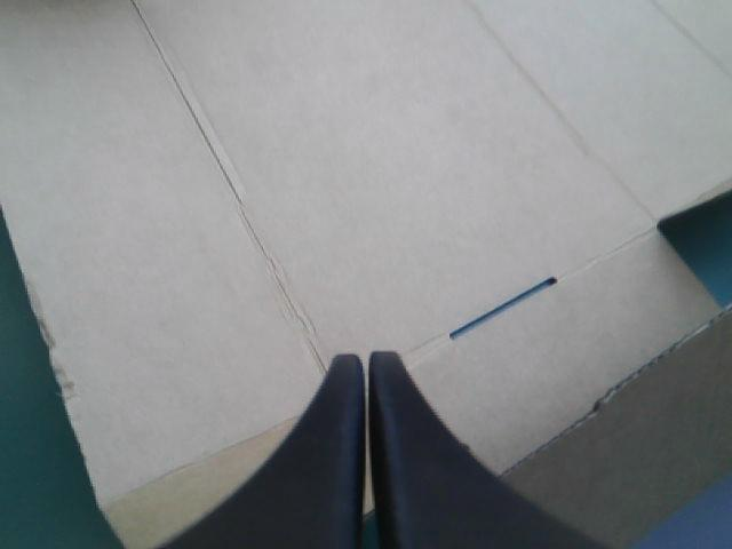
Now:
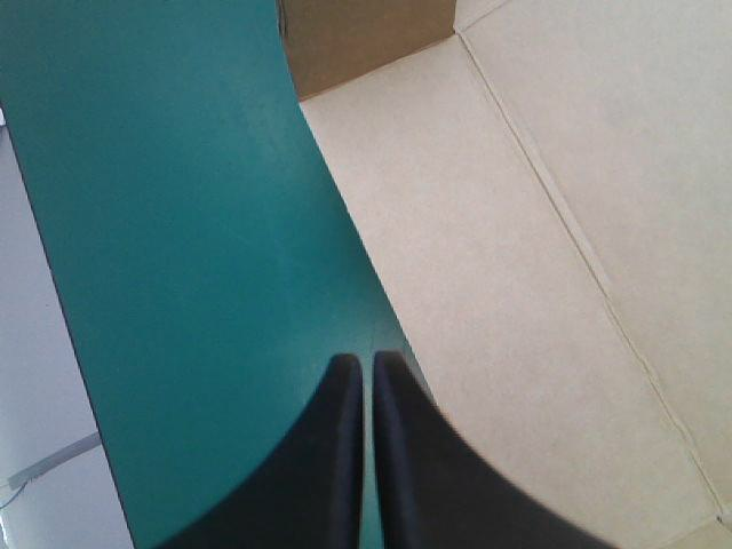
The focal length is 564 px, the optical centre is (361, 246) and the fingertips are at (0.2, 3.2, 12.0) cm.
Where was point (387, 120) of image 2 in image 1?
[36, 35]
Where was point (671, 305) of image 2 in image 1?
[297, 209]
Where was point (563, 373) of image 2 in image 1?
[192, 276]
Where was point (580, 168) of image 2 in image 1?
[224, 98]
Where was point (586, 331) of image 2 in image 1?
[219, 235]
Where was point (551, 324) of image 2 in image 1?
[187, 232]
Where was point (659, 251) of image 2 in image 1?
[288, 164]
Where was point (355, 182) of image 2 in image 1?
out of view
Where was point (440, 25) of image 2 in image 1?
out of view
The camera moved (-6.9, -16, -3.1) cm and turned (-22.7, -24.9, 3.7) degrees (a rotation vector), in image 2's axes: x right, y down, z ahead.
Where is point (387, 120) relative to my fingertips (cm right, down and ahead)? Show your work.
In image 1: (36, 35)
Lens distortion: small
With the camera's turn undone = (36, 35) rotated by (22.7, 24.9, -3.7) degrees = (254, -201)
Shift in y = -201 - 120 = -321 px
Pixels from centre = -201 - 246 = -447 px
Depth = (focal length * move down - pixels from centre * move ahead) / shift = (564 * (-16) - (-447) * (-3.1)) / (-321) = (-9024 - 1385.7) / (-321) = -10409.7 / (-321) = 32.4 cm
Right of the camera = (x - centre x) * depth / focal length = (387 - 361) * 32.4 / 564 = 1.5 cm
Down from the camera = (y - centre y) * depth / focal length = (120 - 246) * 32.4 / 564 = -7.2 cm
From the fingertips = (right, down, depth) - fingertips = (1.5, -7.2, 32.4) - (0.2, 3.2, 12.0) = (1.3, -10.4, 20.4) cm
Between the fingers? no
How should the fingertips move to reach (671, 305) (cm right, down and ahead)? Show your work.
In image 1: (297, 209)
Lens distortion: small
With the camera's turn undone = (297, 209) rotated by (22.7, 24.9, -3.7) degrees = (549, -50)
Shift in y = -50 - 305 = -355 px
Pixels from centre = -50 - 246 = -296 px
Depth = (focal length * move down - pixels from centre * move ahead) / shift = (564 * (-16) - (-296) * (-3.1)) / (-355) = (-9024 - 917.6) / (-355) = -9941.6 / (-355) = 28.0 cm
Right of the camera ≈ 15.2 cm
Down from the camera ≈ 2.9 cm
From the fingertips = (right, down, depth) - fingertips = (15.2, 2.9, 28.0) - (0.2, 3.2, 12.0) = (15.0, -0.3, 16.0) cm
Between the fingers? no
